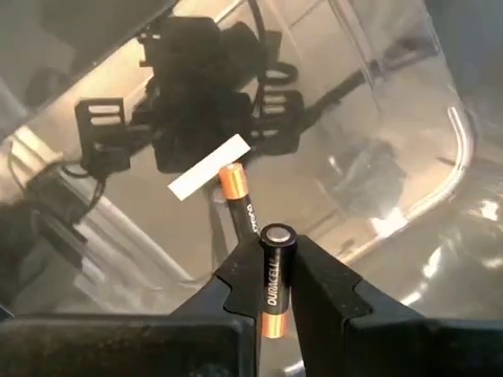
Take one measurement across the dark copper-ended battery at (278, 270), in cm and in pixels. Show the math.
True size ≈ 3.4 cm
Opposite edges: (278, 223), (280, 336)
Size in pixels = √((280 - 278)² + (336 - 223)²) = 113 px
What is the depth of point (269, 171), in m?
0.156
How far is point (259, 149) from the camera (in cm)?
15.1
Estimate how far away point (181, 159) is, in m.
0.148
